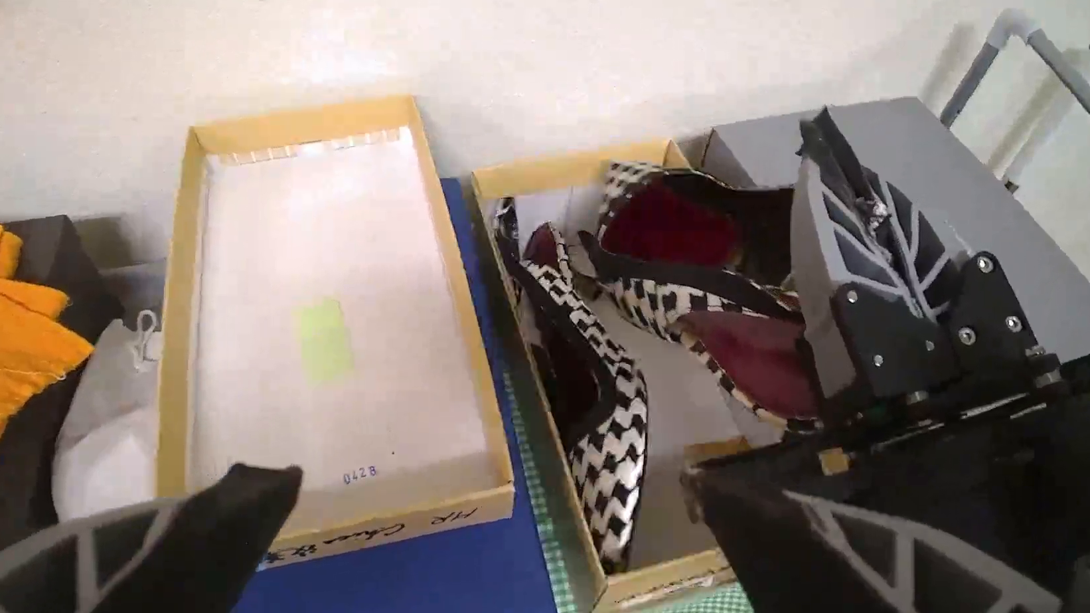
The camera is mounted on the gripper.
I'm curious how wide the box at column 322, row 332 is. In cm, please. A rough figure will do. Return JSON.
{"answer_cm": 16}

